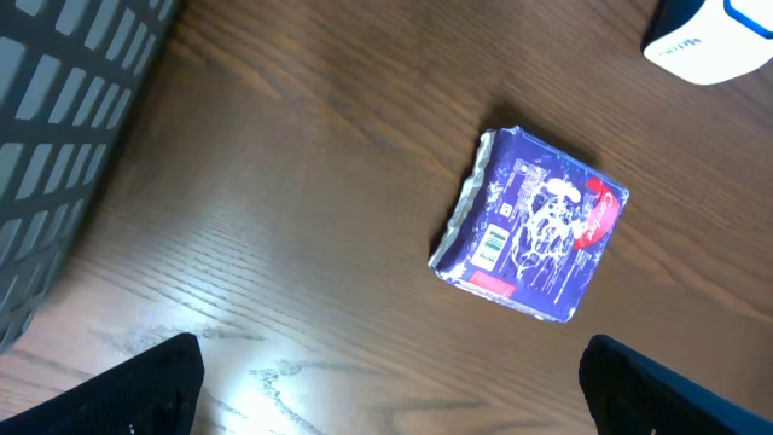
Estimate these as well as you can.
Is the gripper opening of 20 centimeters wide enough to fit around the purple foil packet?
Yep.
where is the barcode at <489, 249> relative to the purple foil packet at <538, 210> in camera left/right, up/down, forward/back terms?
3.8 centimeters to the left, 2.9 centimeters down, 0.4 centimeters back.
